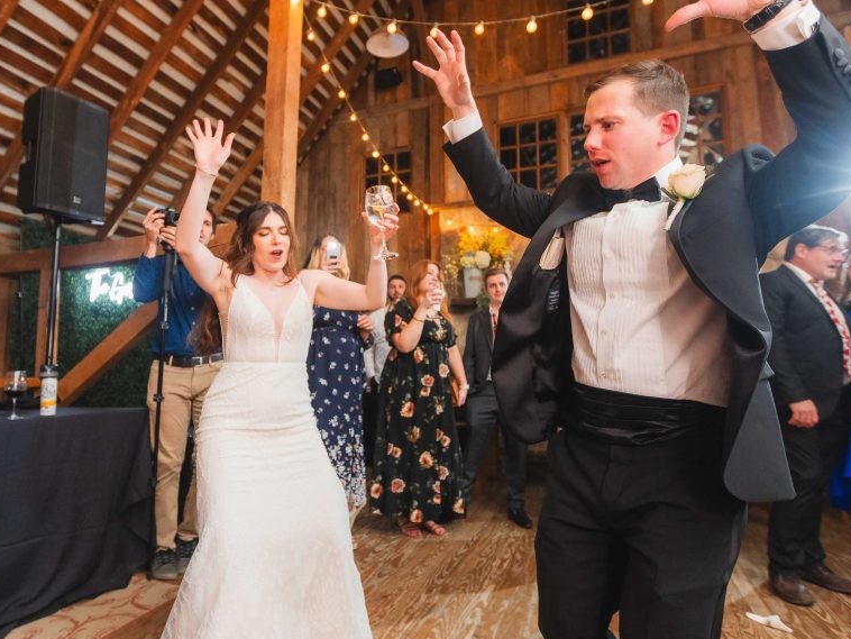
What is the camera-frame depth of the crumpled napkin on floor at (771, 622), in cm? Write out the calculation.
Edges: (745, 615), (791, 629)
Actual size parallel to the image plane ≈ 20.2 cm
Size in pixels = √((791 − 745)² + (629 − 615)²) = 48 px
Focal length ≈ 530 px
Distance = focal length × actual size / size in pixels = 530 × 20.2 / 48 = 223.0 cm
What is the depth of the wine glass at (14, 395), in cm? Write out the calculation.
Edges: (15, 369), (15, 419)
Actual size parallel to the image plane ≈ 20.2 cm
Size in pixels = 419 − 369 = 50 px
Distance = focal length × actual size / size in pixels = 530 × 20.2 / 50 = 214.1 cm
